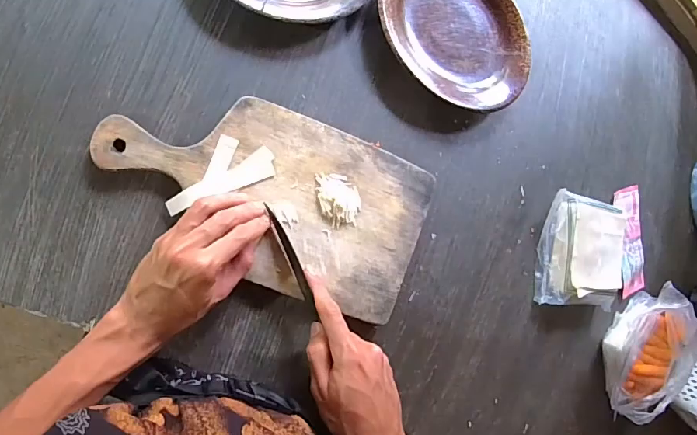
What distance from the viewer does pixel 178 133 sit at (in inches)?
16.15

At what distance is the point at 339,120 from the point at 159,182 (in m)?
0.183

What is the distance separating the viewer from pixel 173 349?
15.95 inches

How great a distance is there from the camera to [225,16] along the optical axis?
423mm

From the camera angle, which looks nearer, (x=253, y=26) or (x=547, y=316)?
(x=253, y=26)

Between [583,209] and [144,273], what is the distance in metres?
0.504

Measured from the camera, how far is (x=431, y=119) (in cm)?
49.7

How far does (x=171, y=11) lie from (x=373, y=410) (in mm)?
409

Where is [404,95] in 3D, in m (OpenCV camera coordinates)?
(0.063, -0.126, 0.486)

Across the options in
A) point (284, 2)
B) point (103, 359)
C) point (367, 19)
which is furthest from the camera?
point (367, 19)

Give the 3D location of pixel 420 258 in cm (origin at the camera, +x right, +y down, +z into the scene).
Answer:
(7.6, 4.1, 49.7)

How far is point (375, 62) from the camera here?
0.481 metres

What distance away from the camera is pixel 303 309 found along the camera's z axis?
0.450m

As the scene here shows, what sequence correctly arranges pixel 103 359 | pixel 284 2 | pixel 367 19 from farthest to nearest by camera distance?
1. pixel 367 19
2. pixel 284 2
3. pixel 103 359

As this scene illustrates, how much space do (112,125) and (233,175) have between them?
0.118 metres

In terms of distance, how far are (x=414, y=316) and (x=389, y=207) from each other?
11.9 centimetres

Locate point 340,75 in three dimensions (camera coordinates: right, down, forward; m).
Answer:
(-0.002, -0.141, 0.467)

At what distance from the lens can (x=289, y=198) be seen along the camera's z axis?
1.427 ft

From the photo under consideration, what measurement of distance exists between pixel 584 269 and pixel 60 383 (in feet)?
1.914

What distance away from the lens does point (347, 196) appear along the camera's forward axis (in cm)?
44.8

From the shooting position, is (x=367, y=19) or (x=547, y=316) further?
(x=547, y=316)

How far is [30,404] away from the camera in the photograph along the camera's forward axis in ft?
0.961
